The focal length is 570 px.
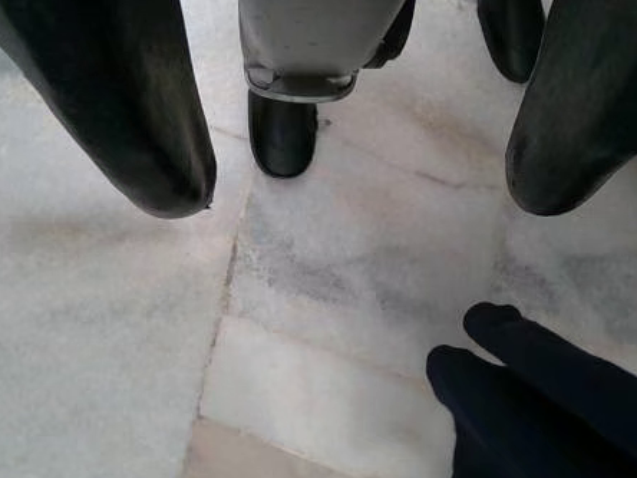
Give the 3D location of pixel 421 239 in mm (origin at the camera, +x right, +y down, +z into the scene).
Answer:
(109, 0, 601)

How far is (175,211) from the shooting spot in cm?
9.7

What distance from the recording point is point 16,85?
59.0cm

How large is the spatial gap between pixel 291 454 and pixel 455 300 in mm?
235

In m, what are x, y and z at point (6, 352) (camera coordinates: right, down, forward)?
(-0.316, 0.115, 0.597)

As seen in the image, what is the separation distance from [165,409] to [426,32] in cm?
47.7

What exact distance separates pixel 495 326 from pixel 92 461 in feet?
1.41

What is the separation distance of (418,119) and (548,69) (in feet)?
1.75

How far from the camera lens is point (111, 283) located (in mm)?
596

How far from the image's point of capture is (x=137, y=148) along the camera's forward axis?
7.4 cm

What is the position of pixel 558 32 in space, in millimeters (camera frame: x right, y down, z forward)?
(33, -28, 76)

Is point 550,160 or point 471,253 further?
point 471,253

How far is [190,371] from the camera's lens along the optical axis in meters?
0.60

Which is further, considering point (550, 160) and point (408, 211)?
point (408, 211)

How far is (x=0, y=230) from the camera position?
0.59 meters

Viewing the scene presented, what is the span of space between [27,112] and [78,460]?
35.7cm

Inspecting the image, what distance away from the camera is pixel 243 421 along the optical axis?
0.60 metres

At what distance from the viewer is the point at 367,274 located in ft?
1.97

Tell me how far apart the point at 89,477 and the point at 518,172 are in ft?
2.04

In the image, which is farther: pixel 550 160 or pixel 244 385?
pixel 244 385

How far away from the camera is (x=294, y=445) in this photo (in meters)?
0.60
